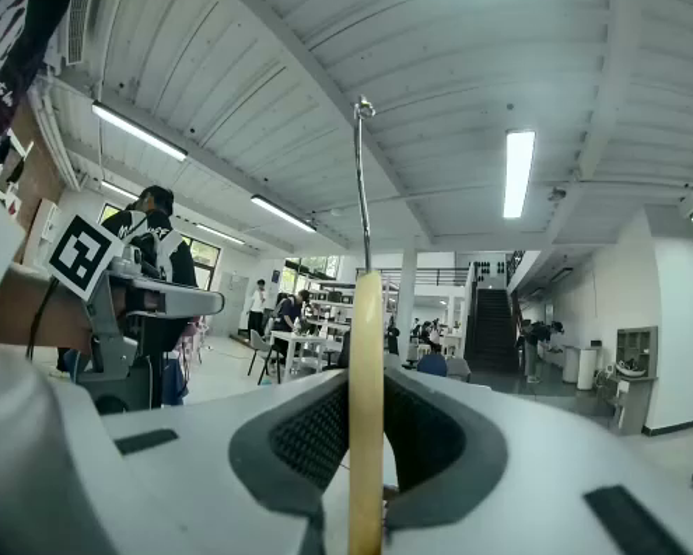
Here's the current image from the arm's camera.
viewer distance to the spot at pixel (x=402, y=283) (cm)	368.3
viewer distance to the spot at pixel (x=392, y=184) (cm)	209.6
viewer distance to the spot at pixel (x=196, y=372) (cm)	268.7
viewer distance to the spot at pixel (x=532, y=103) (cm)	88.3
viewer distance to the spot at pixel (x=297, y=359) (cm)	399.5
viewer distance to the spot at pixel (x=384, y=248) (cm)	408.7
